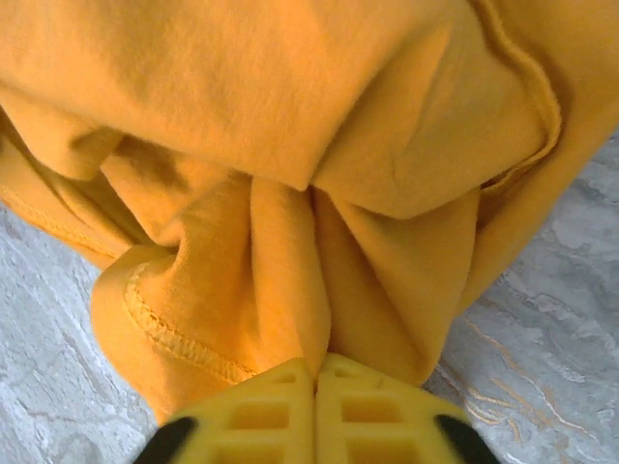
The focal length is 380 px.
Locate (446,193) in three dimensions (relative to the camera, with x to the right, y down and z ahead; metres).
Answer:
(0.033, -0.009, 0.092)

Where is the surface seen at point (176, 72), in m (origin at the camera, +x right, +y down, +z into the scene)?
(-0.026, -0.032, 0.074)

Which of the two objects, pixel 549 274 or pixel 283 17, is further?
pixel 549 274

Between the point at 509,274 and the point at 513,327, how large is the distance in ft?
0.059

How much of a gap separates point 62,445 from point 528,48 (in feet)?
0.918

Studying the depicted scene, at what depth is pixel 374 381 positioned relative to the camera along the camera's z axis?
76mm

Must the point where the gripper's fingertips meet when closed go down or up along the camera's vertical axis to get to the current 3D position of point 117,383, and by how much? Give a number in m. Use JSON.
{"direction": "down", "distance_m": 0.041}

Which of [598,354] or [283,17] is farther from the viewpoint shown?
[598,354]

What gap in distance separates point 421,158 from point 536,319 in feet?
0.250

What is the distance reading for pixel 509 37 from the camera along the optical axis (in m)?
0.096

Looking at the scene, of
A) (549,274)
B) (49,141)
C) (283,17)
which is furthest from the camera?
(549,274)

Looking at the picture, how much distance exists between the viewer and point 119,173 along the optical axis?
11.3cm

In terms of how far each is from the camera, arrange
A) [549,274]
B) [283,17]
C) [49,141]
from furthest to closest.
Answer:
[549,274] → [49,141] → [283,17]

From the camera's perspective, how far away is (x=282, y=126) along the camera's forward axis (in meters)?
0.074

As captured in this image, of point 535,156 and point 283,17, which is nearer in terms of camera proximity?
point 283,17

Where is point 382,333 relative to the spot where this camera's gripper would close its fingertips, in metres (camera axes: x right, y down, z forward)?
(0.018, -0.008, 0.008)

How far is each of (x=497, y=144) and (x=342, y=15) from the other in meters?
0.053

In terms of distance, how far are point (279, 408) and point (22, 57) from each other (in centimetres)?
9.0

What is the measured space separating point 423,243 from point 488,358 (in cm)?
5.9

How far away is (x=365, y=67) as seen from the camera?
0.068 metres

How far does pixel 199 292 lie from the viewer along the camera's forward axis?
0.318ft

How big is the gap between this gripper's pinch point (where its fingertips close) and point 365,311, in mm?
20

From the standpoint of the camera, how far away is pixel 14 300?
214 mm

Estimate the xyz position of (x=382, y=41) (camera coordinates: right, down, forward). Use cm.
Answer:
(1.3, -3.4, 6.6)

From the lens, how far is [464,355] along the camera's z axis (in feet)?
0.428

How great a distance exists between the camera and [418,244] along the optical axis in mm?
96

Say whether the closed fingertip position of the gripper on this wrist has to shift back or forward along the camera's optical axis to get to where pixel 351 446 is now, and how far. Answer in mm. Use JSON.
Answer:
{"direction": "back", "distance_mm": 36}
